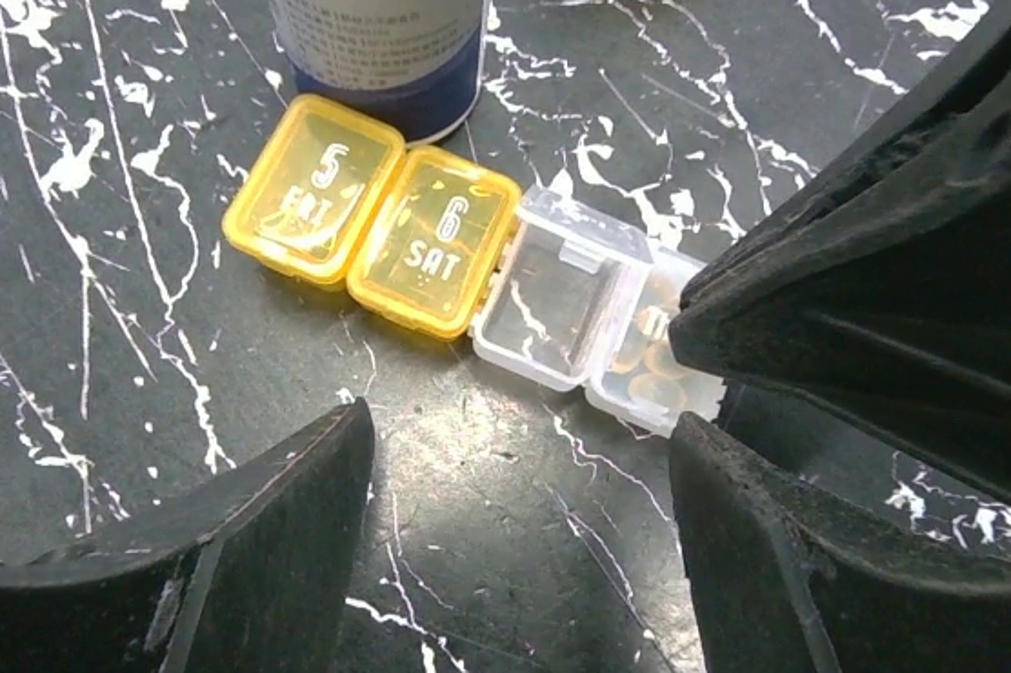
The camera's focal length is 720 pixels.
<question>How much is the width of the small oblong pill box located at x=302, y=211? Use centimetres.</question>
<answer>3 cm.</answer>
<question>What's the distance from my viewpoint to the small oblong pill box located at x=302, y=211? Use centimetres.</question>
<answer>16 cm.</answer>
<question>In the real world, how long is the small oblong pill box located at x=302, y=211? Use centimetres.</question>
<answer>4 cm.</answer>
